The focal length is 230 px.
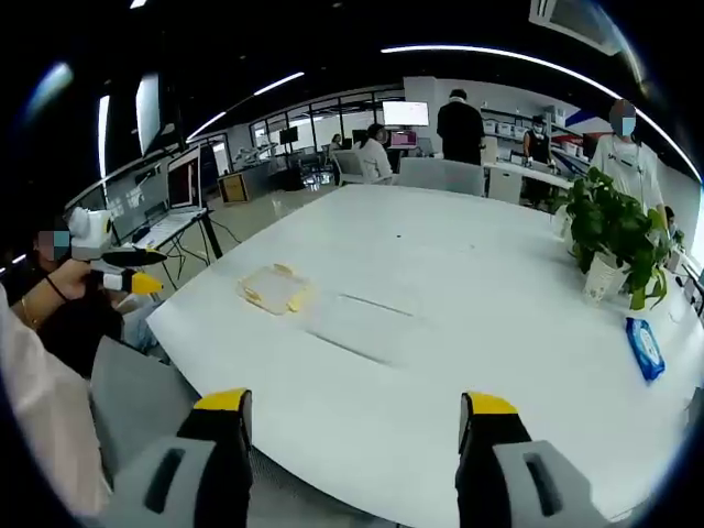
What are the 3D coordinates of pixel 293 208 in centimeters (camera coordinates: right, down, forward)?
(-95.3, -115.0, 343.4)

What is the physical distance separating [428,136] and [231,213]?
164.42 inches

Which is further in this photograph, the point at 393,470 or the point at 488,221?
the point at 488,221

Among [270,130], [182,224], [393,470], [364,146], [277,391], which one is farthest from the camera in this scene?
[270,130]

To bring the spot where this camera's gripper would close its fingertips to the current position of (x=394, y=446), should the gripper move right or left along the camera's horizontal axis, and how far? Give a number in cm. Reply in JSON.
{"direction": "right", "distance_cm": 3.6}

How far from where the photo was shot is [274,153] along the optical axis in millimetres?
4660

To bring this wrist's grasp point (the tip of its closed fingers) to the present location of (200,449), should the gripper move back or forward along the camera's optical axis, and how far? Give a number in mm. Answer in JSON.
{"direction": "back", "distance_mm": 78}

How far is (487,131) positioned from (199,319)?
5.127 meters

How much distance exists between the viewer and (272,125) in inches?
198.46

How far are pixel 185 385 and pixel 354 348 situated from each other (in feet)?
1.031

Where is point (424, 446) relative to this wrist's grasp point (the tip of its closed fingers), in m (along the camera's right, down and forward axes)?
(0.071, 0.137, 0.084)

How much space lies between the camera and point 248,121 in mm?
4935

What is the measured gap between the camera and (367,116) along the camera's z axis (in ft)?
14.984

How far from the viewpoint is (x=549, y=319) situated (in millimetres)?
325

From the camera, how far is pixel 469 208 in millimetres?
806

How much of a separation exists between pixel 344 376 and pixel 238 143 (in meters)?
6.992

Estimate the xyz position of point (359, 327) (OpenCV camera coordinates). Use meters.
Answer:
(0.009, 0.076, 0.382)

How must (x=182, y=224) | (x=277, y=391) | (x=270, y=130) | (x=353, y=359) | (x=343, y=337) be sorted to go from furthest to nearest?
(x=270, y=130) > (x=182, y=224) > (x=343, y=337) > (x=353, y=359) > (x=277, y=391)

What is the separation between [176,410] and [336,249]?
530mm

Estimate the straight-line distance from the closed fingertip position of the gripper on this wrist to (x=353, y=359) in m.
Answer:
0.212

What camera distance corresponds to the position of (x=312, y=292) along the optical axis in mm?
472

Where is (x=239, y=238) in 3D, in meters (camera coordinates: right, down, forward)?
(-1.489, -0.566, 2.721)

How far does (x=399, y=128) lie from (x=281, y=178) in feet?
10.370

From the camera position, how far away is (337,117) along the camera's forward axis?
187.31 inches

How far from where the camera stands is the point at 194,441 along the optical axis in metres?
0.053

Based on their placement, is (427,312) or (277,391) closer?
(277,391)

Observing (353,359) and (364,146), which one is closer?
(353,359)
